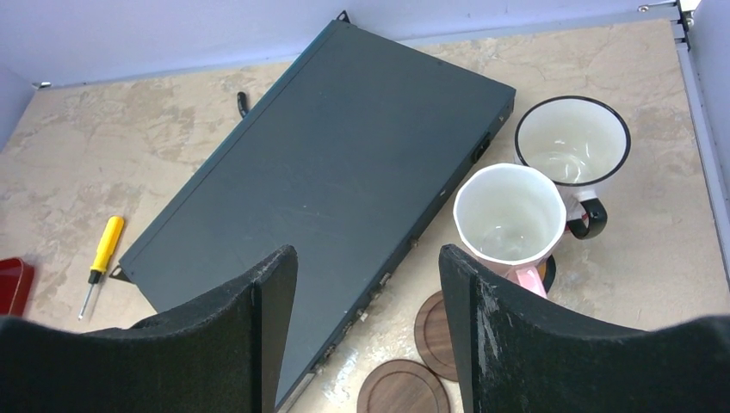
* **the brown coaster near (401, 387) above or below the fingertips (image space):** below
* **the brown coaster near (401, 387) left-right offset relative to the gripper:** 3cm to the right
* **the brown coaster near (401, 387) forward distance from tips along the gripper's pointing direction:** 1cm
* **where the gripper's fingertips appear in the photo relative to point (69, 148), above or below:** below
